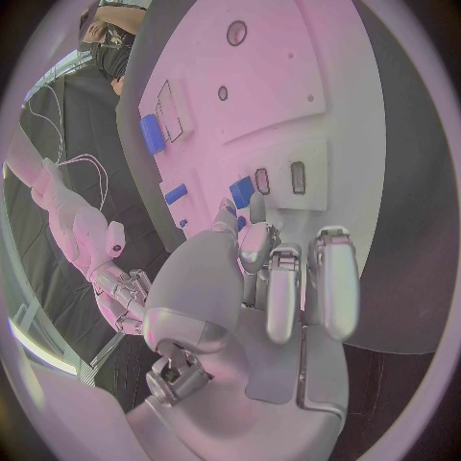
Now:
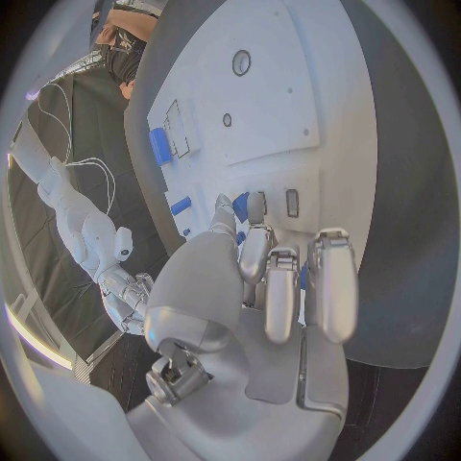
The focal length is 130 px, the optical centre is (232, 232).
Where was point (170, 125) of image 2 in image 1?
[162, 108]
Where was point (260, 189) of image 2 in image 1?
[262, 166]
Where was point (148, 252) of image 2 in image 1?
[146, 248]
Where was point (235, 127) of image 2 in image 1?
[232, 99]
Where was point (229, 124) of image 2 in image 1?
[224, 97]
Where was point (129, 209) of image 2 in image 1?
[125, 207]
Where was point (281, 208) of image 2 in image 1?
[286, 185]
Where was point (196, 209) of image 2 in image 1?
[192, 197]
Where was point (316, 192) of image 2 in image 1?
[324, 164]
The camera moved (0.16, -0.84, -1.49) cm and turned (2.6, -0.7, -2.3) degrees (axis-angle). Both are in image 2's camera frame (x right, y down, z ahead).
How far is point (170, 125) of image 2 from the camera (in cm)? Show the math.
Match in image 1: (162, 108)
Lens distortion: too large to triangulate
Depth ≈ 17.0 cm
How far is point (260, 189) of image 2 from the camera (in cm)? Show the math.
Match in image 1: (262, 166)
Lens distortion: too large to triangulate
Depth ≈ 13.3 cm
